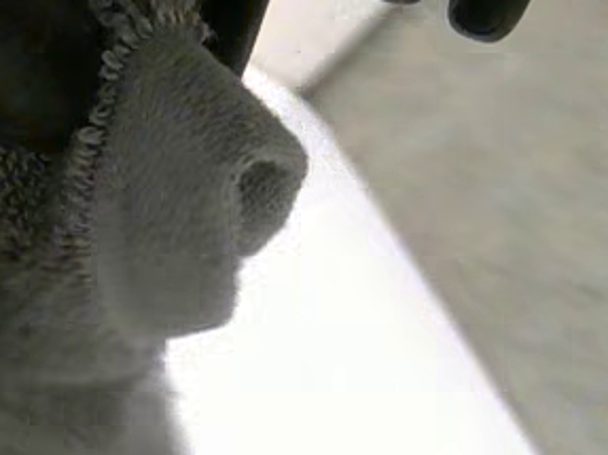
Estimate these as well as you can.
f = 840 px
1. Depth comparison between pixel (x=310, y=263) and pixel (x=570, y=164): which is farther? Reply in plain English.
Pixel (x=570, y=164) is deeper.
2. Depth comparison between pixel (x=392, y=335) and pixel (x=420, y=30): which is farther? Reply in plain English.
Pixel (x=420, y=30) is deeper.
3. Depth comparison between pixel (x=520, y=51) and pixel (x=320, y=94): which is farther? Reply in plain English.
Pixel (x=320, y=94) is deeper.
